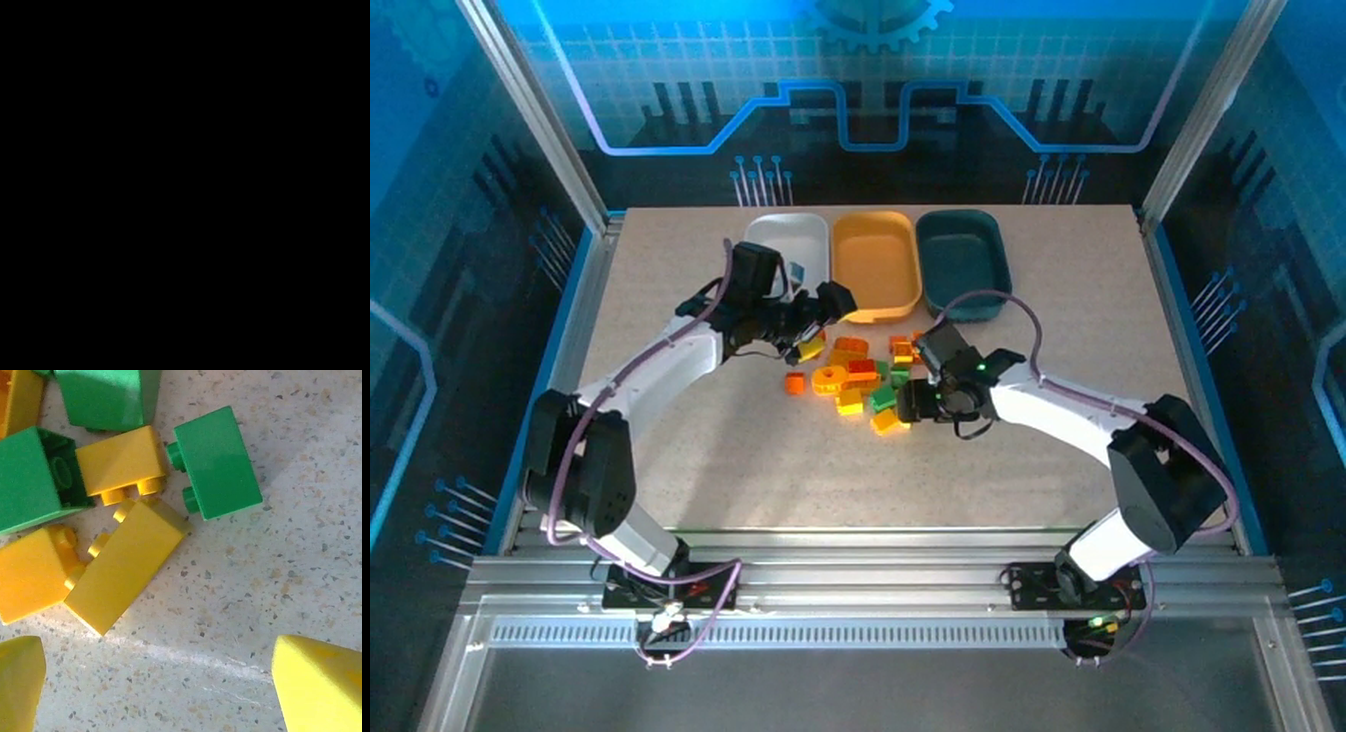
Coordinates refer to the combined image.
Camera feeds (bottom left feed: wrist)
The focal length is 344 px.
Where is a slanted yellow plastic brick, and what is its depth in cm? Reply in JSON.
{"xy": [126, 566], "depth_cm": 11.7}
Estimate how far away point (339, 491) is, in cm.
12.9
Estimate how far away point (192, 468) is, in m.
0.109
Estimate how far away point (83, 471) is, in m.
0.134
